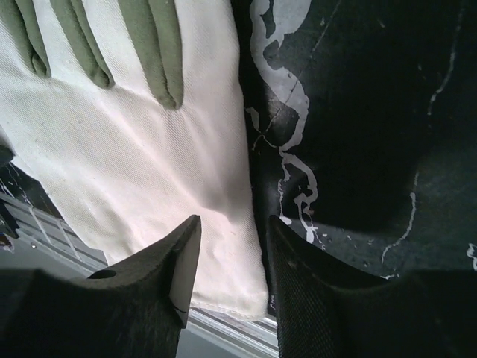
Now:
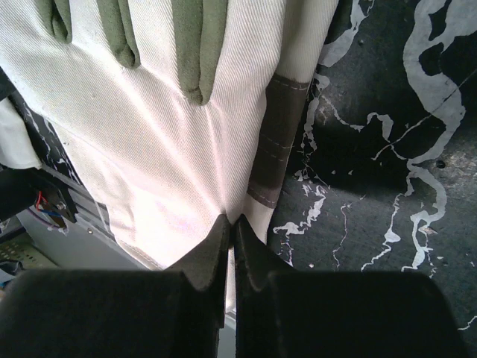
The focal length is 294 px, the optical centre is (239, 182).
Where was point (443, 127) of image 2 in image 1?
[296, 116]
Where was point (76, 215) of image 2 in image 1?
[17, 230]
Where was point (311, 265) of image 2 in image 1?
hidden
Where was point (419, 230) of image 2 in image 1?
[303, 211]
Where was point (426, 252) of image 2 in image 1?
[314, 231]
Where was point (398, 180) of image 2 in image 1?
[276, 166]
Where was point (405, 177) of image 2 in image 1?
[280, 164]
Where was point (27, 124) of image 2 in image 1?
out of view
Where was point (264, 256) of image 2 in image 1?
on the gripper
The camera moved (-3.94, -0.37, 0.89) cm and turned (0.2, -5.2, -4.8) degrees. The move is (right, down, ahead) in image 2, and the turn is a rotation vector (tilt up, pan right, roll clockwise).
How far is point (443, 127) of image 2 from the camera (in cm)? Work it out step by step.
Match in image 1: (296, 116)
Lens distortion: small
Without the rotation = (296, 116) rotated by (-0.2, 5.2, 4.8) degrees = (330, 122)
Disparity in x = 330 - 443 = -113 px
Pixels from centre = 330 - 239 = 91 px
Depth = (focal length · move right - pixels from centre · move ahead) / disparity = (294 · (-3.94) - 91 · 0.89) / (-113) = (-1158.36 - 80.99) / (-113) = -1239.35 / (-113) = 11.0 cm
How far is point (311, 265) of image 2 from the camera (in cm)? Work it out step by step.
Match in image 1: hidden, so can't triangulate
Depth ≈ 19.0 cm
